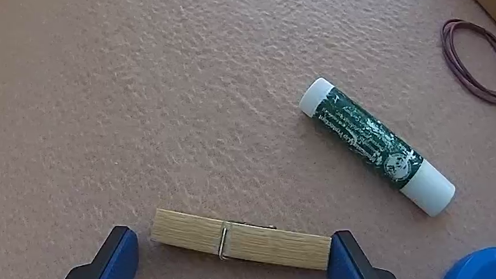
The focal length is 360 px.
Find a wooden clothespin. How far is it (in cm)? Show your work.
Pixel: (225, 239)
Edges: (152, 227), (328, 257)
Size in the image = √((328 - 152)² + (257 - 227)²) = 179 px
True size ≈ 6.0 cm
Depth = focal length × true size / size in the image = 360 × 6.0 / 179 = 12.1 cm
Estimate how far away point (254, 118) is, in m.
0.14
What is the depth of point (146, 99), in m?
0.15
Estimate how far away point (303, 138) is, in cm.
14.0
